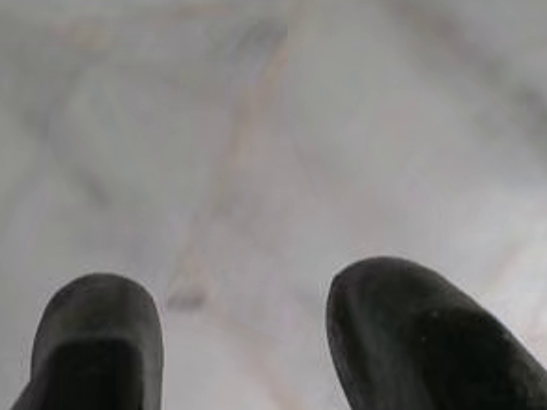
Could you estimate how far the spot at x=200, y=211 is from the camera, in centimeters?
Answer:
Approx. 67.0 cm.
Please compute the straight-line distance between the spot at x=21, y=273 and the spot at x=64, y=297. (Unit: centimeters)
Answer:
Approx. 58.3 cm.
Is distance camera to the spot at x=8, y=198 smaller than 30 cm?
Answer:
No.
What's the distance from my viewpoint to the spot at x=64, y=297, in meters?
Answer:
Approx. 0.089 m.
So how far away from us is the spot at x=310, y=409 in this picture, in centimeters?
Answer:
Approx. 64.5 cm.
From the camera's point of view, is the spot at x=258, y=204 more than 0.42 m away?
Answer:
Yes.
